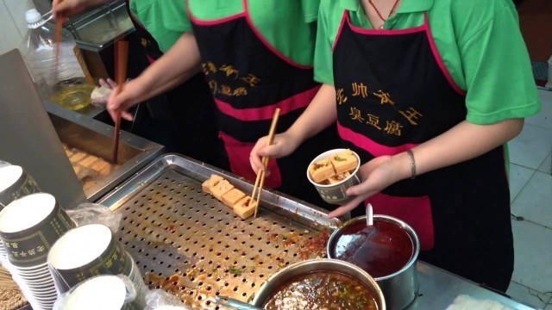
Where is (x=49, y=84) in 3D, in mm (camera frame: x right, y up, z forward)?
(-1145, 356, 2580)

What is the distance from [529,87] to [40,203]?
1057 mm

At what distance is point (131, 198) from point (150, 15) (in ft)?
2.39

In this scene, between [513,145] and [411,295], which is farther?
[513,145]

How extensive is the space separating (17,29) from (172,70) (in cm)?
158

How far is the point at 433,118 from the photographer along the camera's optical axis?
4.14 ft

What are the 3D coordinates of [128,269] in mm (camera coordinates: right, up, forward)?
(-278, -215, 958)

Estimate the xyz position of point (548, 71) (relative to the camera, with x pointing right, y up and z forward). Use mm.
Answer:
(1798, 548, 3359)

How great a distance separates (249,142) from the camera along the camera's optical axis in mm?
1847

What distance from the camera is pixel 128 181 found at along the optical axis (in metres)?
1.56

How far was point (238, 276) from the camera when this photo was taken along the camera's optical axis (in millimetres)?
1164

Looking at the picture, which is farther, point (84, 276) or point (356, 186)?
point (356, 186)

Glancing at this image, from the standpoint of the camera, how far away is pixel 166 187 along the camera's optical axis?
154 cm

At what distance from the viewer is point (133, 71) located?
2607 mm

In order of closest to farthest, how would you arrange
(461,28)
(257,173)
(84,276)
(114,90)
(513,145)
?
(84,276)
(461,28)
(257,173)
(114,90)
(513,145)

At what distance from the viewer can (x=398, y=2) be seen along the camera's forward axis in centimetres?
121

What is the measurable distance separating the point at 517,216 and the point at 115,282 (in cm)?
236

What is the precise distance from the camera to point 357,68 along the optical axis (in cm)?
132

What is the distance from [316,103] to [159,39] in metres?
0.72

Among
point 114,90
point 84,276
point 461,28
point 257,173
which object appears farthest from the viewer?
point 114,90

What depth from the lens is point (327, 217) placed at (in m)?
1.25

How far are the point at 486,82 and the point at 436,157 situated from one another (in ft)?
0.72
